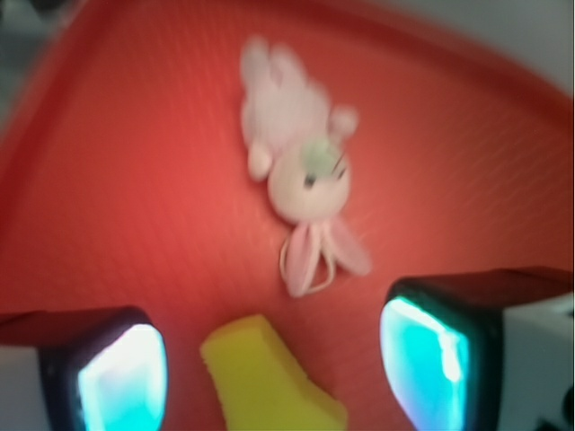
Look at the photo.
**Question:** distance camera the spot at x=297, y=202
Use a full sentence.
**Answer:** The spot at x=297, y=202 has a depth from the camera of 12.2 centimeters.

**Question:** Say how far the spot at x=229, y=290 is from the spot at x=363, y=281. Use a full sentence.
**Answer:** distance from the spot at x=229, y=290 to the spot at x=363, y=281 is roughly 6.5 centimeters

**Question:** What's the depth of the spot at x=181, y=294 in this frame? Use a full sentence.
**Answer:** The spot at x=181, y=294 has a depth from the camera of 14.0 centimeters.

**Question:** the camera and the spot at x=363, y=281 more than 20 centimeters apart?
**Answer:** no

